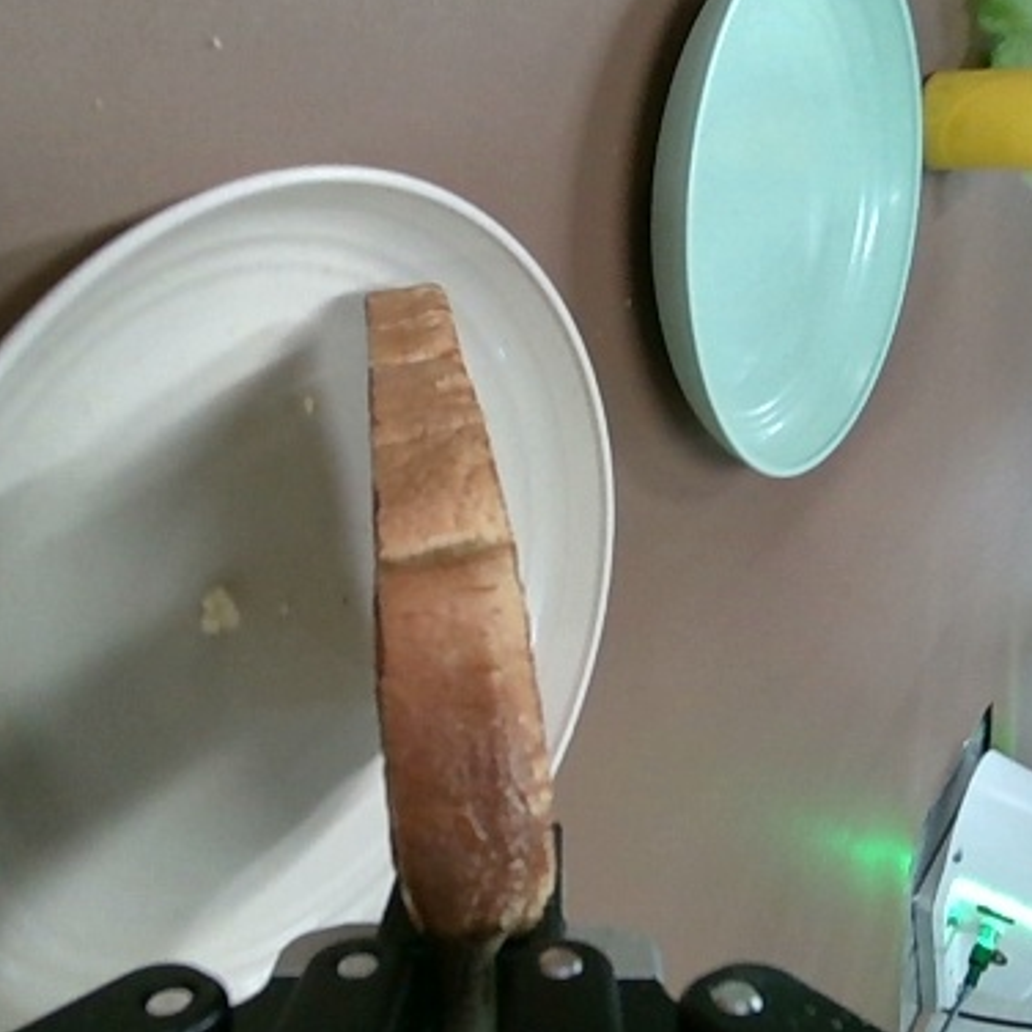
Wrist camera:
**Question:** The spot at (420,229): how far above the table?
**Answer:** about 19 mm

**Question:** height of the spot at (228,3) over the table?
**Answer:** about 0 mm

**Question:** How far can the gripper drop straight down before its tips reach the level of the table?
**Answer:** about 97 mm

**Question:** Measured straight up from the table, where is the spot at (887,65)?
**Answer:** about 22 mm

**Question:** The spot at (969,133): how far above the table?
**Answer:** about 27 mm

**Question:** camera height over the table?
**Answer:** about 189 mm

